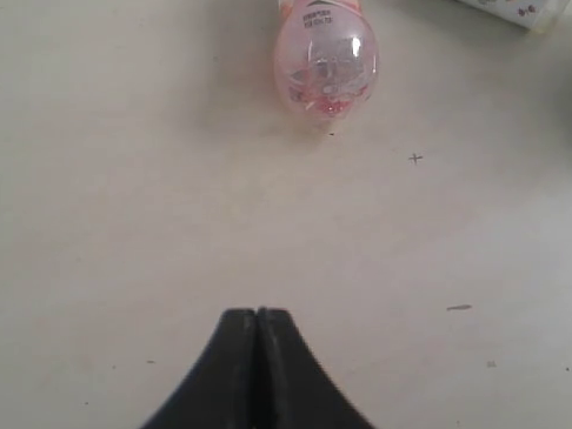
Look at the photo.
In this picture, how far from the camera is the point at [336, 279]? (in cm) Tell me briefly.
The depth of the point at [336, 279] is 31.9 centimeters.
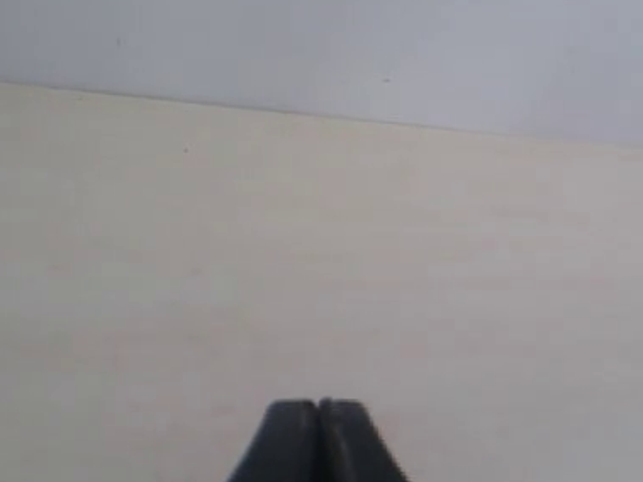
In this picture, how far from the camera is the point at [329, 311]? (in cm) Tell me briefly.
The depth of the point at [329, 311] is 52.5 centimeters.
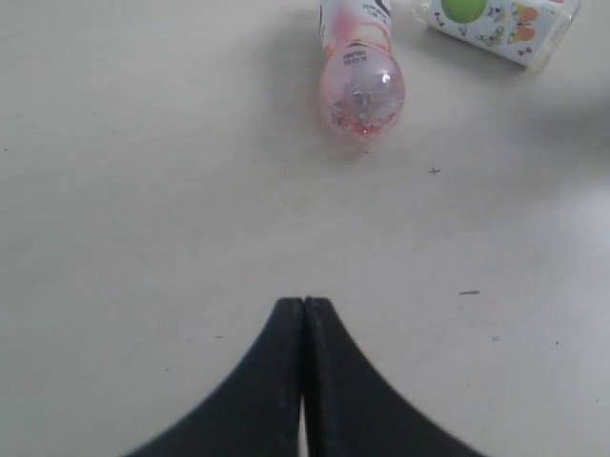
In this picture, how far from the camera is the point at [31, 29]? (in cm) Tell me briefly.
The depth of the point at [31, 29] is 44.4 centimeters.
